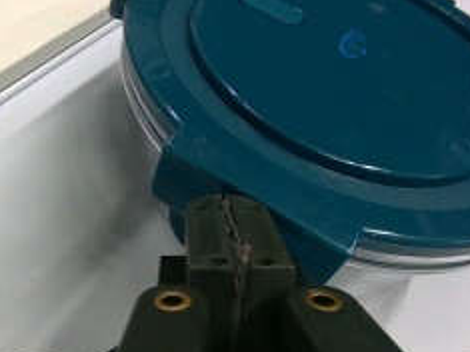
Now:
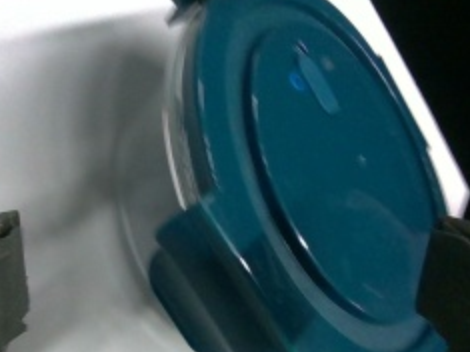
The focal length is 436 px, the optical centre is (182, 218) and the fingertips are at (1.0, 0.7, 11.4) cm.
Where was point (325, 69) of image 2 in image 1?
out of view
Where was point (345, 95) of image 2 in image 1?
[307, 0]
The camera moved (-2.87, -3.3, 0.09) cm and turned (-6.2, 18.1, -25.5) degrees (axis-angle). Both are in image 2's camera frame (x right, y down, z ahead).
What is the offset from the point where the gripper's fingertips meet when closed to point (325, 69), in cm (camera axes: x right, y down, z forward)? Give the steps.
Same point in image 1: out of view, so can't triangulate
Depth ≈ 15.4 cm
Right of the camera = (x - centre x) × depth / focal length = (325 - 182) × 15.4 / 436 = 5.1 cm
Down from the camera = (y - centre y) × depth / focal length = (69 - 218) × 15.4 / 436 = -5.3 cm
From the fingertips = (right, down, depth) - fingertips = (5.1, -5.3, 15.4) - (1.0, 0.7, 11.4) = (4.1, -6.0, 4.0) cm
Would the fingertips close on that exact spot? no
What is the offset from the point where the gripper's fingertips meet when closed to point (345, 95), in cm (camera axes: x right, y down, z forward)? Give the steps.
Same point in image 1: (307, 0)
Lens distortion: small
With the camera's turn undone = (307, 0) rotated by (6.2, -18.1, 25.5) degrees = (262, 3)
Disparity in y = 3 - 95 = -92 px
Pixels from centre = 3 - 218 = -215 px
Depth = (focal length × move down - pixels from centre × move ahead) / disparity = (436 × (-3.3) - (-215) × 0.09) / (-92) = (-1438.8 - (-19.35)) / (-92) = -1419.45 / (-92) = 15.4 cm
Right of the camera = (x - centre x) × depth / focal length = (345 - 182) × 15.4 / 436 = 5.8 cm
Down from the camera = (y - centre y) × depth / focal length = (95 - 218) × 15.4 / 436 = -4.3 cm
From the fingertips = (right, down, depth) - fingertips = (5.8, -4.3, 15.4) - (1.0, 0.7, 11.4) = (4.8, -5.0, 4.0) cm
Would the fingertips close on that exact spot? no
